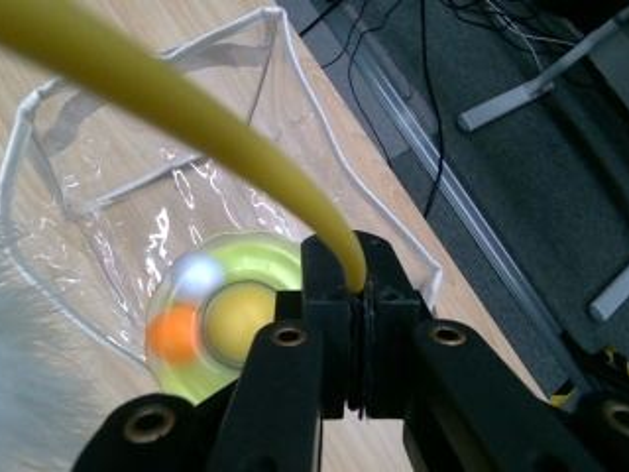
Q1. Does the camera see the surface at <531, 158> at a greater distance than the surface at <44, 152>?
A1. yep

Q2. Tell me the distance between the camera and the surface at <403, 52>.
A2. about 4.9 feet

Q3. Does the camera see the bag located at <136, 185> at a greater distance than the surface at <494, 292>?
A3. nope

Q4. Find the distance between the surface at <541, 132> and the camera.
A4. about 5.3 feet

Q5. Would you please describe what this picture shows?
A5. A black gripper holds a long curved object above a wooden table, where a clear plastic bag with pale edging sits around a round object with small balls.

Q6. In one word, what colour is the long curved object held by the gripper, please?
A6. Yellow

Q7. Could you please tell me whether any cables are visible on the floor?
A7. Yes, there are.

